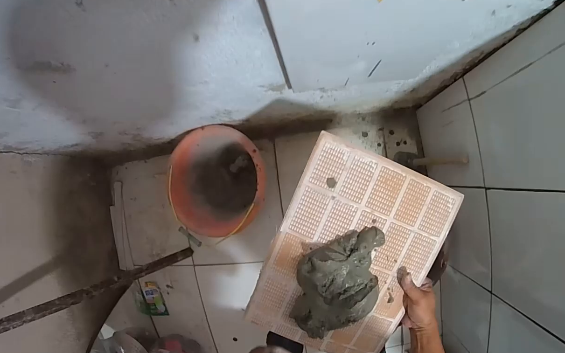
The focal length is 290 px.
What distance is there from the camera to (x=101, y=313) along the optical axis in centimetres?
72.6

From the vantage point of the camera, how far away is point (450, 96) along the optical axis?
59.1 centimetres

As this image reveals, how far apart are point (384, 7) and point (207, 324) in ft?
3.62

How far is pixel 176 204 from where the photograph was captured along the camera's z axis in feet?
2.59

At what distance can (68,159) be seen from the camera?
78.3 centimetres

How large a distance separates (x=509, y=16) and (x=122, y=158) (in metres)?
1.18

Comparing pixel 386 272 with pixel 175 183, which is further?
pixel 175 183

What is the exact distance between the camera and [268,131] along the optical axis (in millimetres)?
892

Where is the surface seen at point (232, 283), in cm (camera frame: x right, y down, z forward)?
(-18.3, 37.2, 95.6)

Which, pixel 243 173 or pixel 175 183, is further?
pixel 243 173

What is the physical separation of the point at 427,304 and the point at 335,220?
204 millimetres

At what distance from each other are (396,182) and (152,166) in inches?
34.36

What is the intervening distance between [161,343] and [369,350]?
0.84m

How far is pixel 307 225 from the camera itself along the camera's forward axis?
1.425ft

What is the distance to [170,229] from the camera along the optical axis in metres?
1.00

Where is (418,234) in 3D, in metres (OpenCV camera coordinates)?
(0.208, 0.092, 0.404)

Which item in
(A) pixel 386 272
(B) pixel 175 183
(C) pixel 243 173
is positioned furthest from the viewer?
(C) pixel 243 173

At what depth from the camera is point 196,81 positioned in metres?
0.45

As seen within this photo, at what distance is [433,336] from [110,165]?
114.5cm

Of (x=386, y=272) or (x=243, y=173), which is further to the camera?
(x=243, y=173)

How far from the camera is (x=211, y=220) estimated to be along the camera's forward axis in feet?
2.88

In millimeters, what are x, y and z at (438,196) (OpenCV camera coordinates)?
(236, 32, 395)

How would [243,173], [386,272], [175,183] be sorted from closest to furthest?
[386,272] < [175,183] < [243,173]
